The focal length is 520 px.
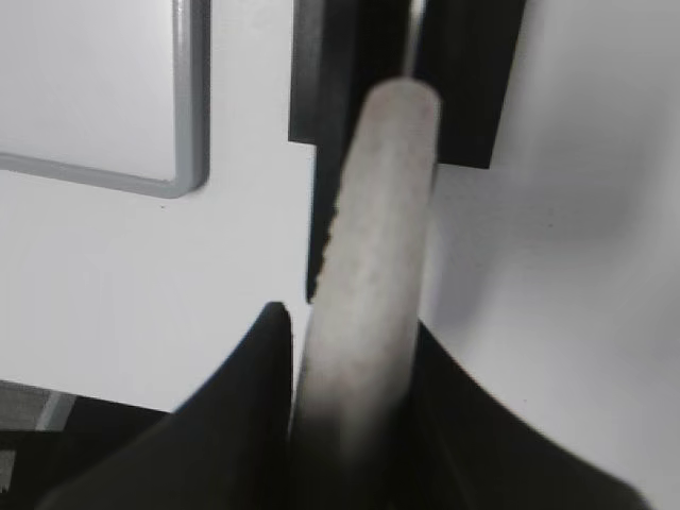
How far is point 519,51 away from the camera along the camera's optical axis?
0.183m

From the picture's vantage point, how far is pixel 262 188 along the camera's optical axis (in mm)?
219

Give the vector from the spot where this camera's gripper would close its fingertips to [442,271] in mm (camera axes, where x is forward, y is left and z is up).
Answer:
(104, -45, 10)

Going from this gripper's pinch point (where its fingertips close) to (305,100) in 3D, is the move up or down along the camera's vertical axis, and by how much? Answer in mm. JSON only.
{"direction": "up", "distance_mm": 76}

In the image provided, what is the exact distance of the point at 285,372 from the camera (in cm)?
10.2

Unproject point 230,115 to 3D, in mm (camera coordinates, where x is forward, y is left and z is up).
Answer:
(207, 44, 48)

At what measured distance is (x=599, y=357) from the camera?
23.3 cm

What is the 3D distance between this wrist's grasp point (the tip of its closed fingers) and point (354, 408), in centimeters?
4.3

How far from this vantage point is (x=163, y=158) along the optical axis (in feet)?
0.700

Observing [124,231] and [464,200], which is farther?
[124,231]

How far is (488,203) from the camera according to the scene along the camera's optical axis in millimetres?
209

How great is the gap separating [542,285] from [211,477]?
0.190 m

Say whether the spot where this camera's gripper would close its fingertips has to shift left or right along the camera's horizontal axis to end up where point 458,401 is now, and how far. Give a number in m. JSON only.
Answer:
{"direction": "right", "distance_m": 0.019}

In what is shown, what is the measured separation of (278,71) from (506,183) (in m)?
0.098

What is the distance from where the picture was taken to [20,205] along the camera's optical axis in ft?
0.780

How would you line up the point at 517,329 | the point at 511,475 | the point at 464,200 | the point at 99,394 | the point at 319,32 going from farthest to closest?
the point at 99,394
the point at 517,329
the point at 464,200
the point at 319,32
the point at 511,475

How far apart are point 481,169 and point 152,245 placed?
14.8cm

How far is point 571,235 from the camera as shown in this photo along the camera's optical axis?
0.210 meters

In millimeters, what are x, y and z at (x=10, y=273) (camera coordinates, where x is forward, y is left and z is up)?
(256, 161, -19)

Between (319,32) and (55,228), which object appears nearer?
(319,32)

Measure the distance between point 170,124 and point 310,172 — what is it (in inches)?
2.29

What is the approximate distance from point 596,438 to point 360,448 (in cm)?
22.1

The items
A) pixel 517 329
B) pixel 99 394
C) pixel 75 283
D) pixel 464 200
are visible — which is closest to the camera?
pixel 464 200

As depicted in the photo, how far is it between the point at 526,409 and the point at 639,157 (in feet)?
0.419

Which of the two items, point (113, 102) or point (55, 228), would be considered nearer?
point (113, 102)

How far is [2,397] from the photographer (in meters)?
1.156

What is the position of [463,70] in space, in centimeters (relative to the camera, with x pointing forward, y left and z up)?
(18.4, -4.3, 5.8)
